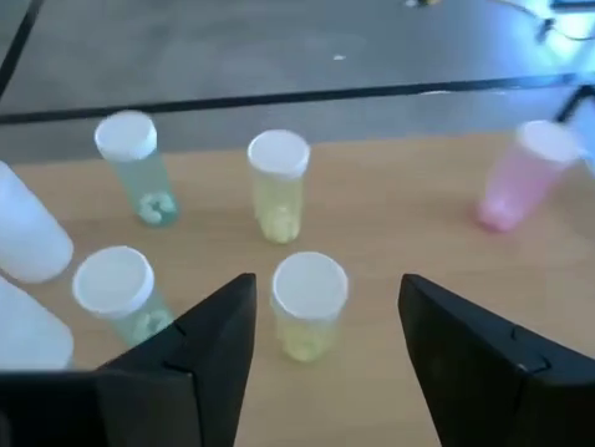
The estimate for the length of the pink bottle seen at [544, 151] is 0.063 metres.
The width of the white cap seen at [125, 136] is 0.028 metres.
